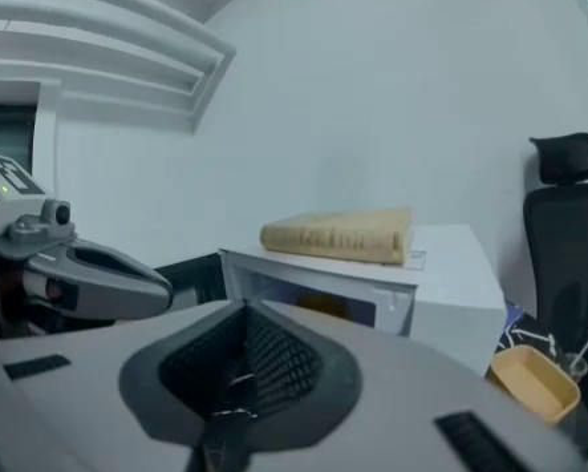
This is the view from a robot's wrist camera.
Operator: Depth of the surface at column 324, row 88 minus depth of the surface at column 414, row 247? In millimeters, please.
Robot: Approx. 451 mm.
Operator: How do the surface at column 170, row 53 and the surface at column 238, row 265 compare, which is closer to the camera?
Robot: The surface at column 238, row 265.
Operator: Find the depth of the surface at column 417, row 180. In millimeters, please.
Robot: Approx. 683 mm.
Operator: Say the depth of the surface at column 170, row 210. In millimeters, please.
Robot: Approx. 1116 mm.
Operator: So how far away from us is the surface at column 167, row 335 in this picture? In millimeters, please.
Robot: Approx. 64 mm.
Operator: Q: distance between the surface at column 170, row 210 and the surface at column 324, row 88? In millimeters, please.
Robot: Approx. 1129 mm.
